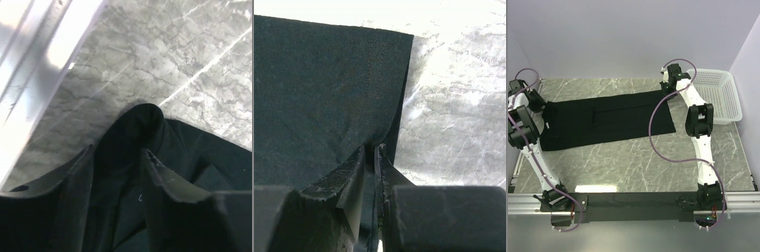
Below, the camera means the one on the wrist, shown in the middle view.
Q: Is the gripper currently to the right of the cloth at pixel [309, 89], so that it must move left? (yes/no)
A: Yes.
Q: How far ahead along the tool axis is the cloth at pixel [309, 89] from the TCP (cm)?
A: 2.6 cm.
